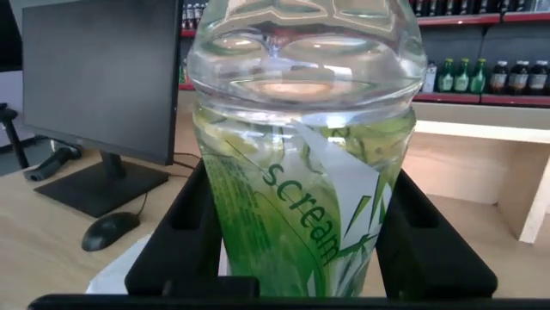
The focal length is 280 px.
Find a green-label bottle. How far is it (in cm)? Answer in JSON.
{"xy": [462, 77], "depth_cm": 174.2}
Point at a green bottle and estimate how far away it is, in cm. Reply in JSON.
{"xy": [445, 80], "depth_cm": 180.0}
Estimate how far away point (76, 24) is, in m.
0.493
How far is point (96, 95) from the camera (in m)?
0.480
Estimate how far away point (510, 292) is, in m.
0.354
